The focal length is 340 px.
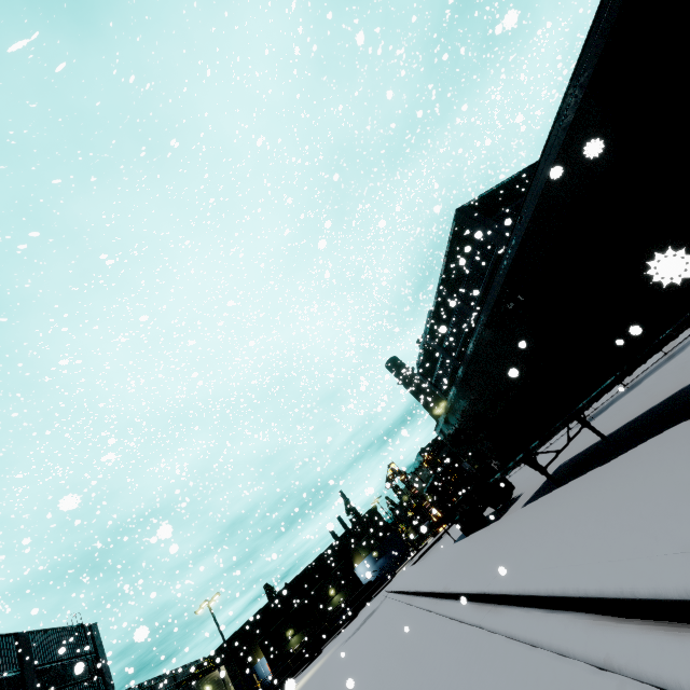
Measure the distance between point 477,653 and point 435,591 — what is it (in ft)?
18.4

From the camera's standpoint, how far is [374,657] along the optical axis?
11.0 meters

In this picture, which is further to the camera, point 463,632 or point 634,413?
point 634,413

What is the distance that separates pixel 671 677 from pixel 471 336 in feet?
23.9

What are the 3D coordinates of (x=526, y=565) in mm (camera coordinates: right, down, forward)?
(2586, 3138, 4910)

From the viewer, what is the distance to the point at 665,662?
6.75ft

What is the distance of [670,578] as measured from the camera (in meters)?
2.22

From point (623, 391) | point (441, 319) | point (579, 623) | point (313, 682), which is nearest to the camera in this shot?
point (579, 623)

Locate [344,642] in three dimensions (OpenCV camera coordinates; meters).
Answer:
(-0.04, 23.61, 27.42)

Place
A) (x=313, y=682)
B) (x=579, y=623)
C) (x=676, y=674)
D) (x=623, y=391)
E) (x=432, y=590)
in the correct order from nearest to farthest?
(x=676, y=674) < (x=579, y=623) < (x=432, y=590) < (x=623, y=391) < (x=313, y=682)

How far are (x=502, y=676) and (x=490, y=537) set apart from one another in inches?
253

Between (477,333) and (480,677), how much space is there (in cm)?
631

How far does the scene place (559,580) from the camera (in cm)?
351

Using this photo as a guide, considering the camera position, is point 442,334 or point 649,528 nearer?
point 649,528

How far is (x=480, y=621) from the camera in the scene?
5312 mm

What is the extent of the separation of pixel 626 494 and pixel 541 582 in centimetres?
144

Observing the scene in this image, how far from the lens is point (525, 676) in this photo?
10.8ft

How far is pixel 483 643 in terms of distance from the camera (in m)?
4.80

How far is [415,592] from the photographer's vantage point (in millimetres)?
13484

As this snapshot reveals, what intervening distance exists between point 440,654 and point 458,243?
27336mm

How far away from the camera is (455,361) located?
37.6 metres

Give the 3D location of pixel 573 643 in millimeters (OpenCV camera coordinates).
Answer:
(1957, 2558, 2961)

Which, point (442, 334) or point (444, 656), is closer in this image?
point (444, 656)
